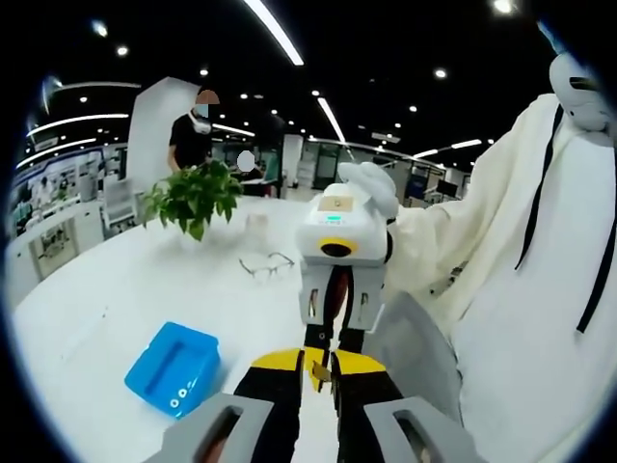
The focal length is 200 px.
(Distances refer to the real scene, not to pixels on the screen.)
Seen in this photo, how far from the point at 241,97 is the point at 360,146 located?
317.5 cm

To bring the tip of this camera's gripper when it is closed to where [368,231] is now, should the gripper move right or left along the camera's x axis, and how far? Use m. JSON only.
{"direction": "right", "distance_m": 0.029}

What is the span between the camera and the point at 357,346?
0.163 metres

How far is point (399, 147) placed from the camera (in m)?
4.600

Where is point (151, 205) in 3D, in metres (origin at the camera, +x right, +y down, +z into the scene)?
(-0.566, -0.153, 0.494)

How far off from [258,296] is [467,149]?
5.343 metres

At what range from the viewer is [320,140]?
4.804 m

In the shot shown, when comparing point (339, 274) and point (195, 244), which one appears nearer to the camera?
point (339, 274)

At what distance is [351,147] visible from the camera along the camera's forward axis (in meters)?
4.812

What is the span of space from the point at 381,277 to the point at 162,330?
375 millimetres

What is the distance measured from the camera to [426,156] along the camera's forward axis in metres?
4.553

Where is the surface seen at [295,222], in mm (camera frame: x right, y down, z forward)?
(-146, -167, 1151)

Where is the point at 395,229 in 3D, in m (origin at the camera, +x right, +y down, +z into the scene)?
(0.090, -0.027, 0.234)

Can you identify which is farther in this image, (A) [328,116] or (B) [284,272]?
(A) [328,116]

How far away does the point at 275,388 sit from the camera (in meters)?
0.065

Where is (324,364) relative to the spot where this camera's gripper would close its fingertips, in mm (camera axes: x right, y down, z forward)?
(-1, 43, 50)

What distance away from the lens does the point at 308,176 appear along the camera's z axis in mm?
5217

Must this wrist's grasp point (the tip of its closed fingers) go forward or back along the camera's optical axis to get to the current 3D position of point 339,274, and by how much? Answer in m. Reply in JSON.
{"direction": "forward", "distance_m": 0.080}

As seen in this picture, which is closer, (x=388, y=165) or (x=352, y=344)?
(x=352, y=344)

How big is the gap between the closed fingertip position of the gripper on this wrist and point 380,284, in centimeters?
8.3

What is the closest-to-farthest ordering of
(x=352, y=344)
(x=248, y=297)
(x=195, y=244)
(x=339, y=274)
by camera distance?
(x=352, y=344) → (x=339, y=274) → (x=248, y=297) → (x=195, y=244)

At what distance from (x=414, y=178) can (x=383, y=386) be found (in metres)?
5.670

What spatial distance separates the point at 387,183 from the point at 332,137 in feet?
17.955

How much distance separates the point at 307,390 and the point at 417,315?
22.7 centimetres

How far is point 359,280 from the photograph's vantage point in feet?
0.590

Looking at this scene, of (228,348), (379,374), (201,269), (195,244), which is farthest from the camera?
(195,244)

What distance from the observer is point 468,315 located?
211 mm
